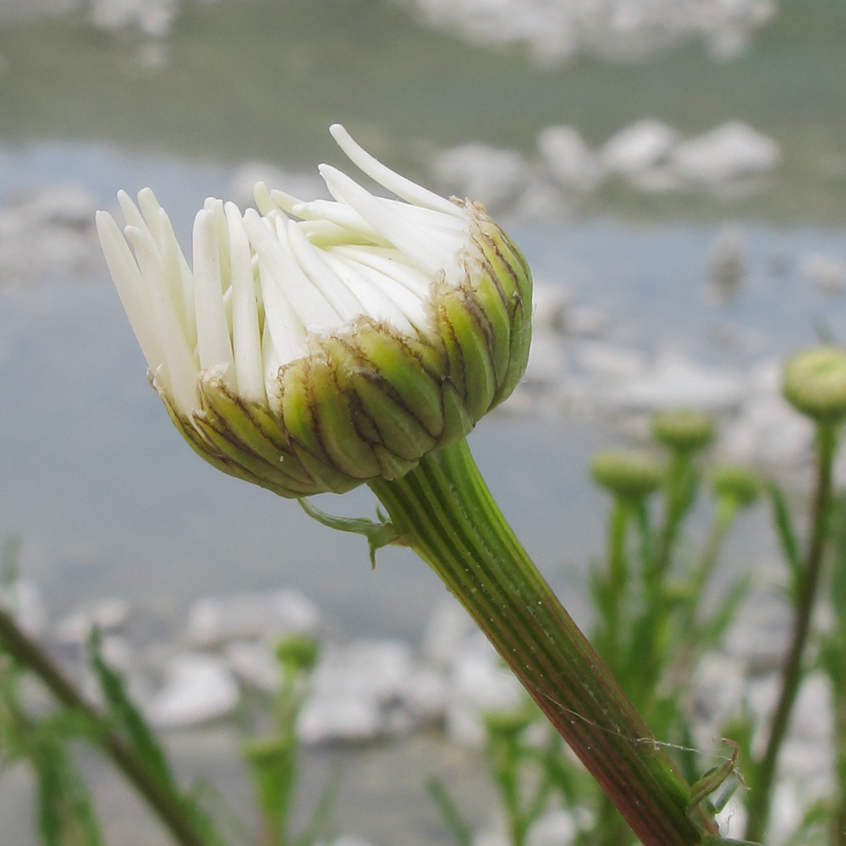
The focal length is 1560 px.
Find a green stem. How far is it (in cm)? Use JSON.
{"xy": [797, 636], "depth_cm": 14.8}
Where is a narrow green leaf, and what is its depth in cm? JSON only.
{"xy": [129, 716], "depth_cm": 15.7}
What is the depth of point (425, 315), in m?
0.10
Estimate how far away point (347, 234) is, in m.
0.11
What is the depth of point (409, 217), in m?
0.11
